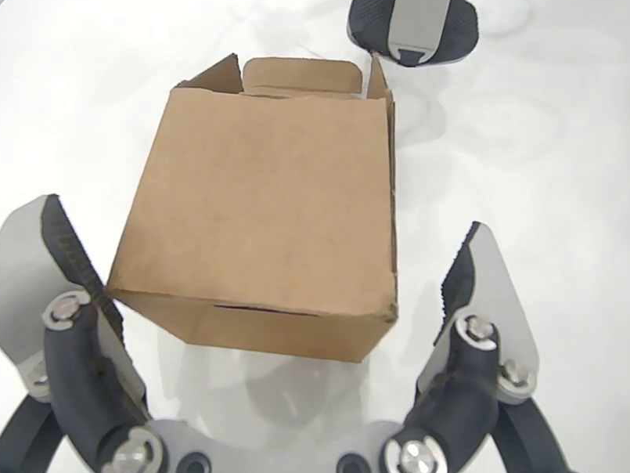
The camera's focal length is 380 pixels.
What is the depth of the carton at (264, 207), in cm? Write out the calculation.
True span ≈ 7.9 cm
Opposite edges: (133, 202), (394, 212)
Span in the image = sqrt((394 - 133)^2 + (212 - 202)^2) = 261 px
Depth = focal length * true span / span in the image = 380 * 7.9 / 261 = 11.5 cm
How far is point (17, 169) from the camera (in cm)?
23.1
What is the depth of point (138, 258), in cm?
10.7
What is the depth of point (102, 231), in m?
0.20
